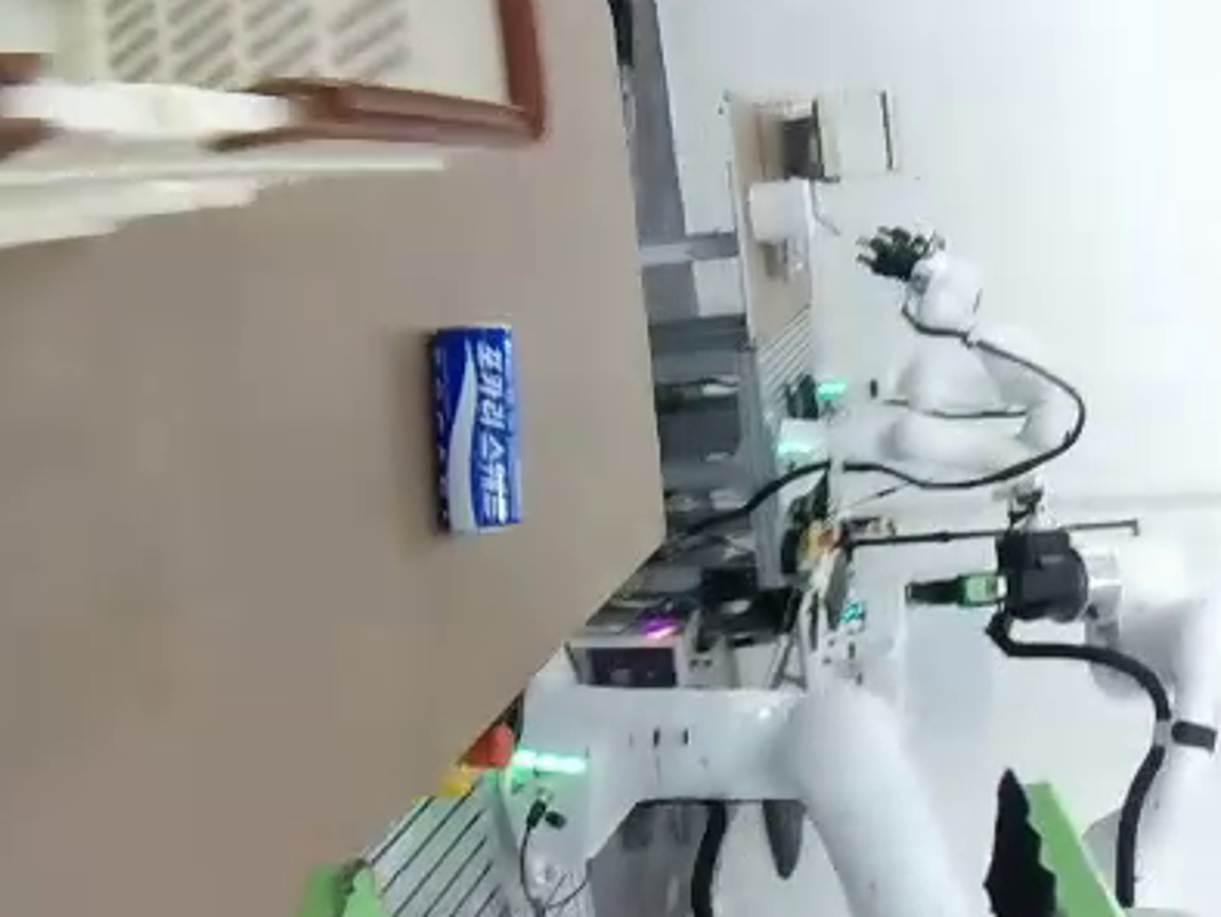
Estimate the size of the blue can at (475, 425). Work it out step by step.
Real size ≈ 13.0 cm
Edges: (475, 326), (475, 531)
Size in the image = 531 - 326 = 205 px
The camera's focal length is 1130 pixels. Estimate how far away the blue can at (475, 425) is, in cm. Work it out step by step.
Distance = focal length * real size / size in the image = 1130 * 13.0 / 205 = 71.7 cm
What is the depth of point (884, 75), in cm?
359.9
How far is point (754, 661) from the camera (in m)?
3.233
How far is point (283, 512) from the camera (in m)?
0.555
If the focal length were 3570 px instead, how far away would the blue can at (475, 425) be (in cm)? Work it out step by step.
Distance = focal length * real size / size in the image = 3570 * 13.0 / 205 = 226.4 cm
